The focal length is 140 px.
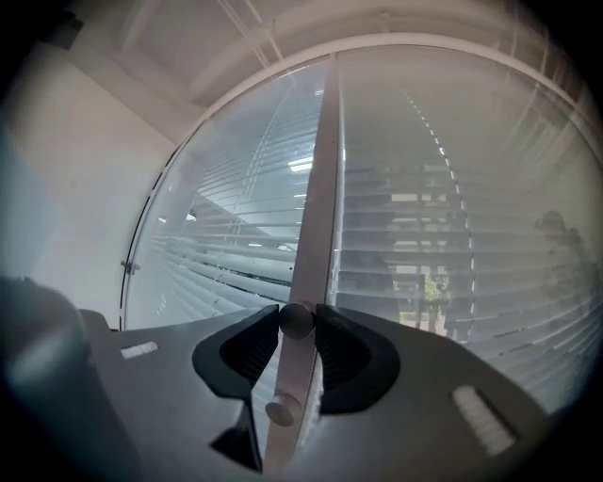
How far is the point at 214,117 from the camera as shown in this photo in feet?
2.474

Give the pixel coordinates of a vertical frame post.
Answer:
(322, 188)

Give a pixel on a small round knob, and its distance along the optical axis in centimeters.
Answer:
(295, 319), 10.3 centimeters

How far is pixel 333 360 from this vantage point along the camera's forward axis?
72mm

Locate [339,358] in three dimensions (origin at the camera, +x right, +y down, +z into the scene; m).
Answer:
(0.023, 0.072, 0.066)

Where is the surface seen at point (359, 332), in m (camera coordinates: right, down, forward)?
(0.029, 0.048, 0.059)

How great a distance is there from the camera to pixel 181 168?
1.938 ft

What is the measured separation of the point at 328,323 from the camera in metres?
0.081

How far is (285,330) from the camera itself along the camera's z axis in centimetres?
10.3

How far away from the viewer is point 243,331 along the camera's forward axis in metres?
0.064

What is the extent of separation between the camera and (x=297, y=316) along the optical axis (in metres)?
0.104

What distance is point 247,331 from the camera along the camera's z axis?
6.7 cm
